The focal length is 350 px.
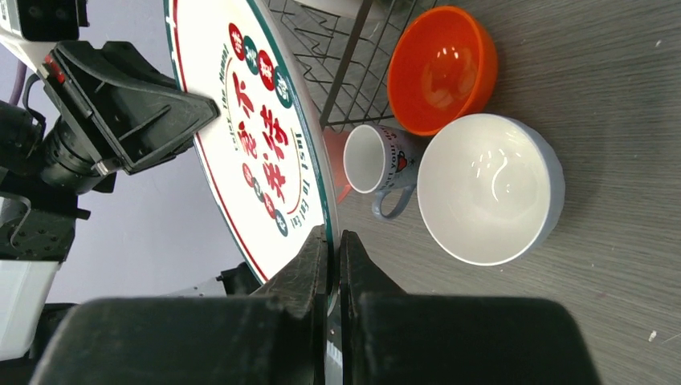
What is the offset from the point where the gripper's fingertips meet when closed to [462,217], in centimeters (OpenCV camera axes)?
(10.7, 0.4, 15.0)

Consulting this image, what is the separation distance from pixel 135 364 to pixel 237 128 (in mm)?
182

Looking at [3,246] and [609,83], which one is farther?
[3,246]

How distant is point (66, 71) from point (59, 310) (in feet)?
1.301

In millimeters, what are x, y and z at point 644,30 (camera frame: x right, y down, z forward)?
(201, -109, 229)

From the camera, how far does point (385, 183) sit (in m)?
0.334

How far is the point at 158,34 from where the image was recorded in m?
0.750

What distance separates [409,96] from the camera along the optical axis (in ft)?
1.157

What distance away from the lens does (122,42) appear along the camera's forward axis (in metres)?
0.287

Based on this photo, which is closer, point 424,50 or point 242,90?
point 242,90

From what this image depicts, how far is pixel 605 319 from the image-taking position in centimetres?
25.6

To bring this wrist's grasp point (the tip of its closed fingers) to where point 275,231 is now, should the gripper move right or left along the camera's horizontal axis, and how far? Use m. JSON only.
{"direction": "left", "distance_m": 0.036}

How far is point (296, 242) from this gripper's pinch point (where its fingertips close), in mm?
42

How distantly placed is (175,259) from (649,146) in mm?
881

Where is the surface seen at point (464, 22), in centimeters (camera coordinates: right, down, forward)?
(10.1, -14.2, 28.4)

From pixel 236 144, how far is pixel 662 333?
0.995 ft

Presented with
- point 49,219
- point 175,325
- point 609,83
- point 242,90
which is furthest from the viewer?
point 49,219

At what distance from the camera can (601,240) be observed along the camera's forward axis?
25.5cm

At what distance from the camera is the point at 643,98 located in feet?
0.759

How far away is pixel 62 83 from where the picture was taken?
9.93 inches

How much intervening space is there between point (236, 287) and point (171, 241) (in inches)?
13.50

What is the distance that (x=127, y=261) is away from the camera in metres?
0.779

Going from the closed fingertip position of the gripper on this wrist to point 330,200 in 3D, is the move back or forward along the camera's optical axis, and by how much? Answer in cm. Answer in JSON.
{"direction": "back", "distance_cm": 3.1}

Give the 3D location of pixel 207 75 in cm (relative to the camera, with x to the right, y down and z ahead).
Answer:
(-7.8, -6.8, 20.0)

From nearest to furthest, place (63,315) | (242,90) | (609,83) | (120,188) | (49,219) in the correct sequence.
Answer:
(242,90) → (609,83) → (49,219) → (63,315) → (120,188)

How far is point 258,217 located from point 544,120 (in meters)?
0.242

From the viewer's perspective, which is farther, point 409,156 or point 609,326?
point 409,156
